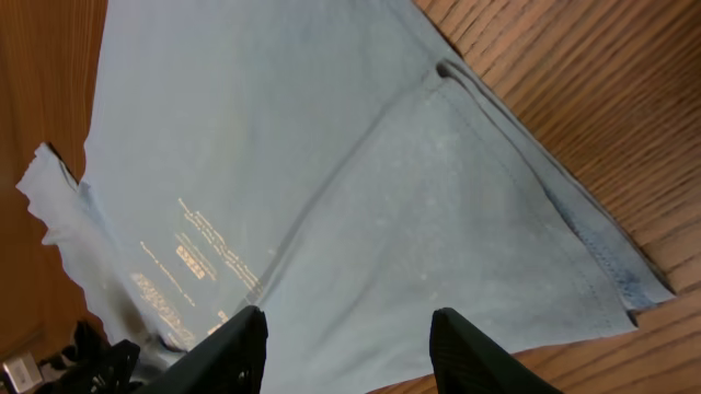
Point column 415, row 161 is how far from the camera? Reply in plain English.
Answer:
Seen from the camera, point column 415, row 161 lies at a depth of 7.7 in.
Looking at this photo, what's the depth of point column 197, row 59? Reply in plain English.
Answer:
The distance between the lens and point column 197, row 59 is 9.9 in.
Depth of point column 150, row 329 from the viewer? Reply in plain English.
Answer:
The depth of point column 150, row 329 is 20.1 in.
